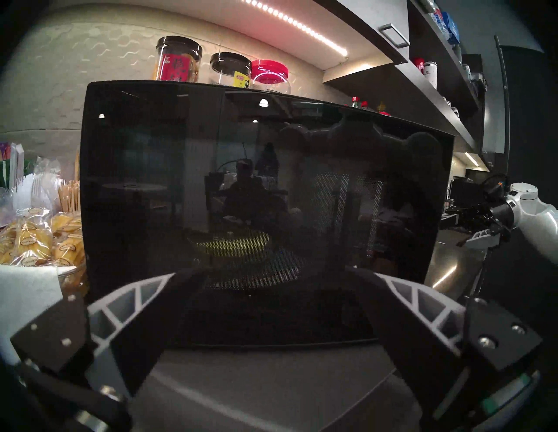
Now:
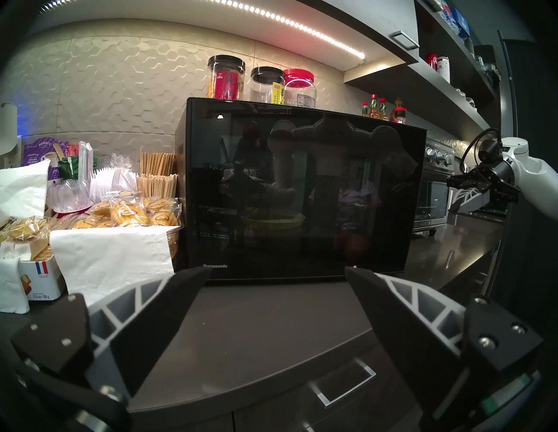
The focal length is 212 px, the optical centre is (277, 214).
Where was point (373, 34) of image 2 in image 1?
[360, 25]
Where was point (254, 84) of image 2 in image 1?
[213, 73]
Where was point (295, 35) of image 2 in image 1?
[269, 23]
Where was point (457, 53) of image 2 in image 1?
[445, 60]
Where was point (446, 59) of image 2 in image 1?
[433, 65]
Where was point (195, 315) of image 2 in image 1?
hidden
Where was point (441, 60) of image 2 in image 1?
[429, 65]
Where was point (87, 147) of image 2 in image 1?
[18, 149]
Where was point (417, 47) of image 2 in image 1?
[407, 45]
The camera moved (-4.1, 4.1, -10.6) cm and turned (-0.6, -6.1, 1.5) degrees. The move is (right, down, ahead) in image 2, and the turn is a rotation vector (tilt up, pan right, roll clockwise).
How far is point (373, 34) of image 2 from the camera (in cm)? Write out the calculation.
Match in image 1: (360, 25)
Lens distortion: too large to triangulate
Depth ≈ 51.0 cm
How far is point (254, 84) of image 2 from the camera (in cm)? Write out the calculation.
Match in image 1: (213, 73)
Lens distortion: too large to triangulate
Depth ≈ 57.1 cm
